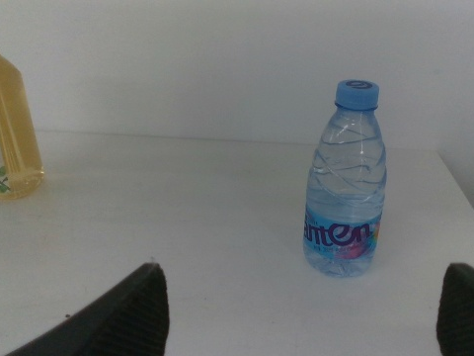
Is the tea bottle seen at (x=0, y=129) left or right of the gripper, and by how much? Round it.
left 29 cm

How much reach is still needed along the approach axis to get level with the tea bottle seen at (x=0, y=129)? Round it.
approximately 34 cm

